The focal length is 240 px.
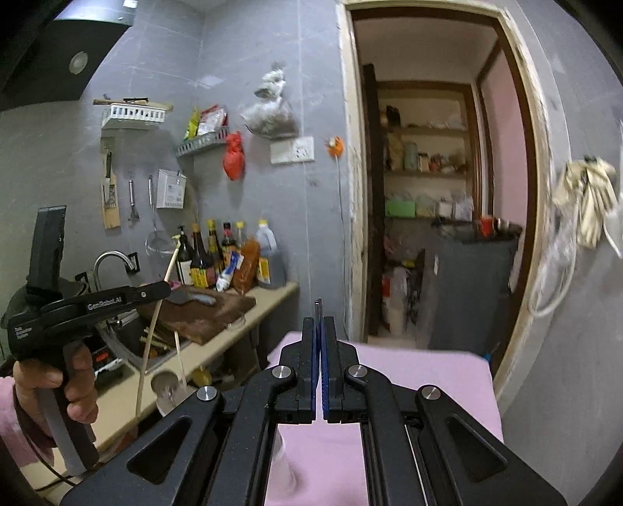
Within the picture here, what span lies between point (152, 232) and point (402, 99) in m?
2.117

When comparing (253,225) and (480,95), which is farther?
(480,95)

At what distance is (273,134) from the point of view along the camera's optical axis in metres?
0.748

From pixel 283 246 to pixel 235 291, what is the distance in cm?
25.5

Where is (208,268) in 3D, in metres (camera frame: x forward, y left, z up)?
(0.870, 0.408, -0.023)

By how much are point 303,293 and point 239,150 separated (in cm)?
62.5

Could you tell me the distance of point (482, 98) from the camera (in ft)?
3.821

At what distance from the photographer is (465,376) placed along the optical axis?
1.257 feet

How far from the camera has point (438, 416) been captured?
0.051m

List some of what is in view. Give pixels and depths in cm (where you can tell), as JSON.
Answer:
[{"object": "chopstick", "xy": [150, 335]}, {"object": "fork", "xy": [318, 306]}, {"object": "pink-covered table", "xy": [428, 374], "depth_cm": 41.5}]

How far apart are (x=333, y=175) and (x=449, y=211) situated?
4.546 ft

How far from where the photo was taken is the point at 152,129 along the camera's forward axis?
28.38 inches

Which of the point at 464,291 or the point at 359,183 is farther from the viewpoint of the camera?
the point at 464,291

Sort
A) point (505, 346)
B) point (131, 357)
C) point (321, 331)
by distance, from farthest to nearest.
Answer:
point (505, 346), point (131, 357), point (321, 331)

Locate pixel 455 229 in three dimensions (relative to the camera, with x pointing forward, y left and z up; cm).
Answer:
(134.6, -92.2, 21.8)

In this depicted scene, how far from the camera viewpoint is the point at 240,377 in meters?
0.908

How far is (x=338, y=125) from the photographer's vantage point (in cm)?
71.8

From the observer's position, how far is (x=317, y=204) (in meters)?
0.826
